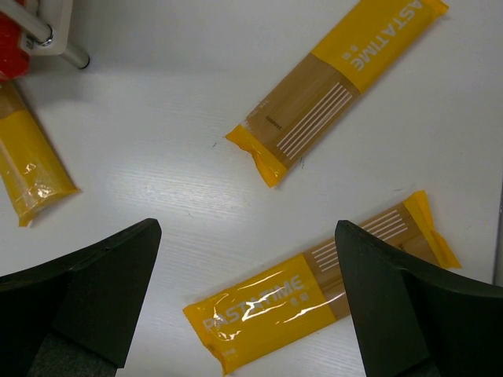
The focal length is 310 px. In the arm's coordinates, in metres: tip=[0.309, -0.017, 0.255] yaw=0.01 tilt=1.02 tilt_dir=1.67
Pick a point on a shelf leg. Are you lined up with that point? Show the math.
Shelf leg: at (76, 56)
Spot straight below the gripper: (283, 229)
Error right in the picture: about -0.290 m
Error up in the picture: about 0.240 m
Picture right, in the arm's axes = (cos(yaw), sin(yaw)) = (cos(0.01), sin(0.01)) = (1.000, 0.010)
Picture up, in the arm's axes = (-sin(yaw), cos(yaw)) = (-0.010, 1.000)
Move = error right * picture right + error up * picture up = -0.290 * (1.000, 0.010) + 0.240 * (-0.010, 1.000) = (-0.292, 0.237) m
New position = tip + move = (0.309, -0.017) + (-0.292, 0.237) = (0.017, 0.220) m
Length of the move = sqrt((-0.292)^2 + 0.237^2) = 0.376 m
Lined up (within 0.02 m)? 0.376 >= 0.02, so no
